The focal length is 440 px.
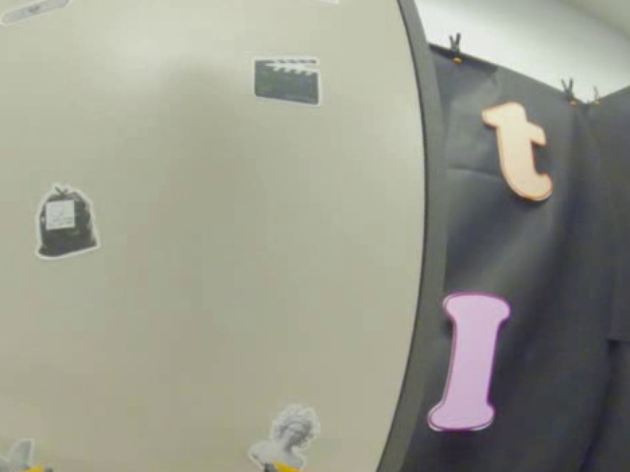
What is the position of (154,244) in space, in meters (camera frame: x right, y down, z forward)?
(-0.070, 0.003, 0.182)

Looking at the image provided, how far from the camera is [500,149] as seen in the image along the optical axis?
85.7cm

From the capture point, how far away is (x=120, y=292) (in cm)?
17.4

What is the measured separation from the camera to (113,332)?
0.171 metres

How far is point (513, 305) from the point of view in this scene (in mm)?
772

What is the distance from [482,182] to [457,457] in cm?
58.2

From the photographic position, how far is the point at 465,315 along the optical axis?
0.758 metres

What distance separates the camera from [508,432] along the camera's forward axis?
2.302 ft

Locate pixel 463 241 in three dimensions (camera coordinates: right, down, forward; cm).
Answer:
(29.0, 0.0, 80.1)

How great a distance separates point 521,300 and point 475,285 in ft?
0.362

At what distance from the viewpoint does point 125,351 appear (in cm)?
17.1

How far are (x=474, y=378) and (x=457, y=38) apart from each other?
82.1cm

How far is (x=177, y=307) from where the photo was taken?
17.9 cm

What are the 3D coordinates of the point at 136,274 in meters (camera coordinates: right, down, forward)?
(-0.078, 0.019, 0.177)

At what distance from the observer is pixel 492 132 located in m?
0.869
